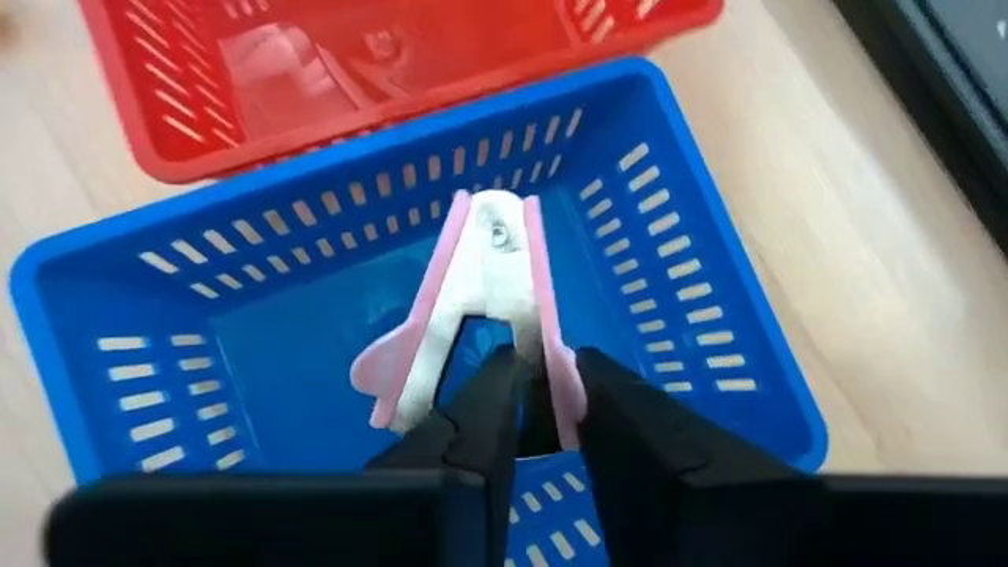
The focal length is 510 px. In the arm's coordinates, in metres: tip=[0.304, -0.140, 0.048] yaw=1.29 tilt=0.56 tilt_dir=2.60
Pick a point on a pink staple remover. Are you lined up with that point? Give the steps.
Pink staple remover: at (471, 292)
Where the gripper would land: (549, 368)
Gap right in the image ≈ -0.017 m
Gap up in the image ≈ 0.016 m
Image right, in the arm's axes = (cos(yaw), sin(yaw)) = (cos(1.29), sin(1.29)) = (0.277, 0.961)
Image up, in the arm's axes = (-sin(yaw), cos(yaw)) = (-0.961, 0.277)
Move = gap right × image right + gap up × image up = -0.017 × (0.277, 0.961) + 0.016 × (-0.961, 0.277) = (-0.020, -0.012) m
Target = tip + move = (0.304, -0.140) + (-0.020, -0.012) = (0.284, -0.152) m
Distance to move = √((-0.020)² + (-0.012)²) = 0.023 m
Lined up (within 0.02 m)? 0.023 ≥ 0.02, so no
